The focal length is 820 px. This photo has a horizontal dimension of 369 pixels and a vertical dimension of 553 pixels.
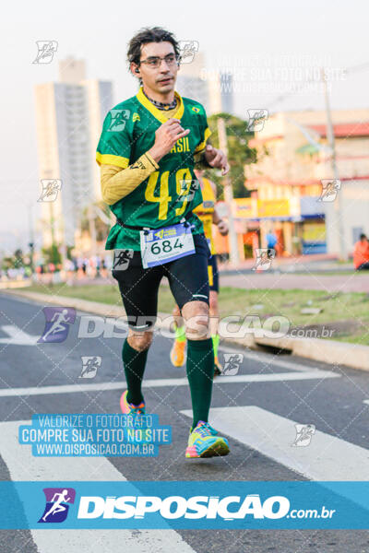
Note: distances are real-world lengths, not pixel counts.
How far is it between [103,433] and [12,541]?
182 centimetres

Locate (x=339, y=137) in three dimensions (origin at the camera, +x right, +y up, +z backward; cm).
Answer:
(1108, 989, -5869)

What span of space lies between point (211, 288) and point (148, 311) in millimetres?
2981

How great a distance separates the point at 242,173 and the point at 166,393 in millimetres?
9007

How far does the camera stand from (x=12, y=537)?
9.96 ft

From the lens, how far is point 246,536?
2951mm

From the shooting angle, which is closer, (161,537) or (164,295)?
(161,537)

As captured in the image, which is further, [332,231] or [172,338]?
[332,231]

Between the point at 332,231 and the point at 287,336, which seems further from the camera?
the point at 332,231

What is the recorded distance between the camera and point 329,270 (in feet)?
97.0

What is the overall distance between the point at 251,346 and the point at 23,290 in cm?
3213

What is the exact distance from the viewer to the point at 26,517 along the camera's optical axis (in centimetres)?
327

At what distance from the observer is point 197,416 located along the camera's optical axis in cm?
400

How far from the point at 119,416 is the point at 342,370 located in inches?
112

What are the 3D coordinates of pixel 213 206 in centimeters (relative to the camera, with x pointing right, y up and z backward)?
(25, 59, -702)

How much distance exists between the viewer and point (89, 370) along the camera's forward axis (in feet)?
25.1

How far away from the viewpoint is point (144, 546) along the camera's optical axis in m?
2.88

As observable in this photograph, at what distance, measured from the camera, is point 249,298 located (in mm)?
16266

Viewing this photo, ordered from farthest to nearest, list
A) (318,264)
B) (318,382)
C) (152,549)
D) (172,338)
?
(318,264), (172,338), (318,382), (152,549)

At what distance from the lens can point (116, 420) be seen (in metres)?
5.14

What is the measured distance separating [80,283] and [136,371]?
3784cm

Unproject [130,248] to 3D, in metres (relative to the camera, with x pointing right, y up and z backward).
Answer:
(-0.28, 0.14, -4.21)

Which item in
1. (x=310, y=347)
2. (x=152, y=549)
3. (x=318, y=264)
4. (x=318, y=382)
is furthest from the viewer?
(x=318, y=264)
